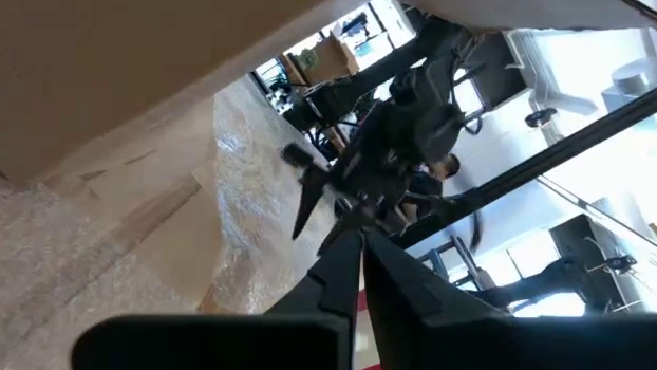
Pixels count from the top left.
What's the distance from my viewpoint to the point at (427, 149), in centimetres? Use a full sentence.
In this image, the depth of the point at (427, 149) is roughly 36.2 cm.
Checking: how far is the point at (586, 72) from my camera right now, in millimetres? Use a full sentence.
The z-distance from the camera to the point at (586, 72) is 2672 mm.
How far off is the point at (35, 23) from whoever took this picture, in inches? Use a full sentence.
Seen from the camera, the point at (35, 23) lies at a depth of 5.8 in.
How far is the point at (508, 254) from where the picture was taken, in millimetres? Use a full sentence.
The depth of the point at (508, 254) is 3528 mm.
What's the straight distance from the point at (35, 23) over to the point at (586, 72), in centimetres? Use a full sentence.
Between the point at (35, 23) and the point at (586, 72), the distance is 343.2 cm.
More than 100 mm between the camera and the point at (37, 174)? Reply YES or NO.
YES
